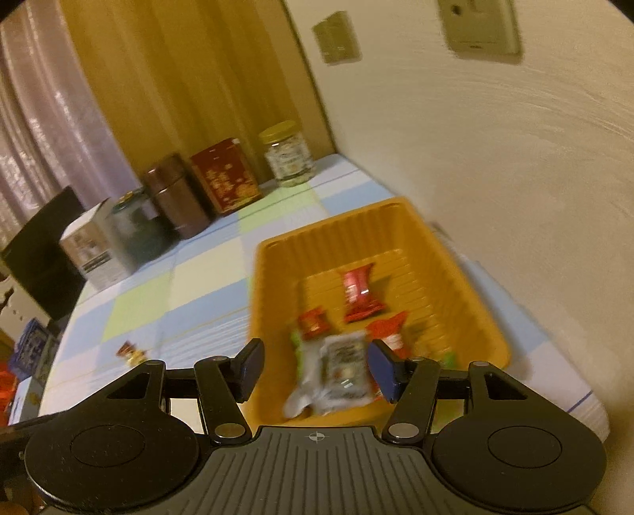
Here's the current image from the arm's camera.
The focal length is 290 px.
Operator: Give the 3D distance separating pixel x=530, y=323 and pixel x=198, y=189. (in mm)
Robot: 715
Operator: Now find how far pixel x=193, y=278 is from pixel x=358, y=402. (in mm)
Robot: 414
Operator: Tell which is farther away: pixel x=530, y=323 or pixel x=62, y=219.
Robot: pixel x=62, y=219
Operator: At what distance from the camera does pixel x=193, y=278 appear (mm)?
Robot: 541
Operator: Estimate how far from the lens pixel x=566, y=314 is. (in mm)
Robot: 200
Operator: From this vantage point, how far off is pixel x=358, y=402 (mm)?
Robot: 250
Operator: Pixel x=136, y=347 closer than pixel x=198, y=189? Write 1 for yes and 0 for no.
Robot: 1
